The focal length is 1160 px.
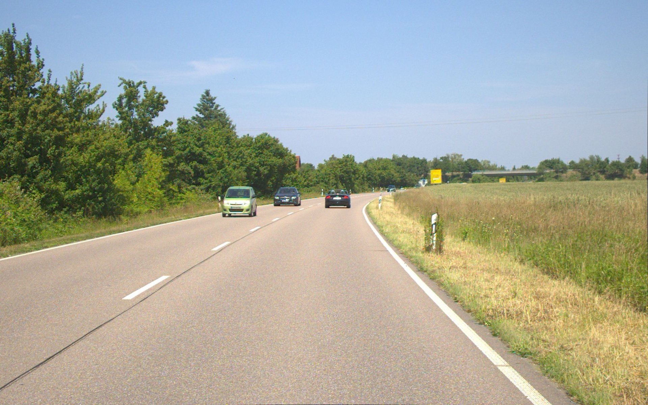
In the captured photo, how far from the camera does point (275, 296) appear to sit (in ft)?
52.5

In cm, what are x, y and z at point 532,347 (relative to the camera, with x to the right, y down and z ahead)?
(190, 134, 1047)

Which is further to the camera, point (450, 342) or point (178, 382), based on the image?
point (450, 342)

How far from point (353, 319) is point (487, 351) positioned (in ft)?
9.01

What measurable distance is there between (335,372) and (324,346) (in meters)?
1.58

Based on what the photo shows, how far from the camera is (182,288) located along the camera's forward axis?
56.1 ft

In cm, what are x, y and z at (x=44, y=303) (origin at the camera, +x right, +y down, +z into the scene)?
(-359, 135, 1495)

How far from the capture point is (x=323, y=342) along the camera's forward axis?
11.3 meters

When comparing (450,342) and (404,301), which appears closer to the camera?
(450,342)

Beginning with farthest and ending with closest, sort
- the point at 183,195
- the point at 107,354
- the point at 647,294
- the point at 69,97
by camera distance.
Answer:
the point at 183,195 > the point at 69,97 > the point at 647,294 > the point at 107,354

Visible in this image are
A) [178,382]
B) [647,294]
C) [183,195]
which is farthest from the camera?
[183,195]

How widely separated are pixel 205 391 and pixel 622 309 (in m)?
7.79

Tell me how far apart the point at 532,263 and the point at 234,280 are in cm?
670

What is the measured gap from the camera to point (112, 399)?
27.1ft

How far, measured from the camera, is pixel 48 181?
140 feet

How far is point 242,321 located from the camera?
13020 mm

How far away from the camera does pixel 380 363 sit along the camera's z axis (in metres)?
10.1

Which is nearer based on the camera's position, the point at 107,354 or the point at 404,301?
the point at 107,354

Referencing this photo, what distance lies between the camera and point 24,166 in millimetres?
42774

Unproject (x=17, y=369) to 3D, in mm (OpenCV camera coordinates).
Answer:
(-2518, 1406, 9571)

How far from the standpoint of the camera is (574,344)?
10.5m

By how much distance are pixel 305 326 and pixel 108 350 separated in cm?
270

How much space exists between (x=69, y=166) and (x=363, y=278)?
27.4 meters
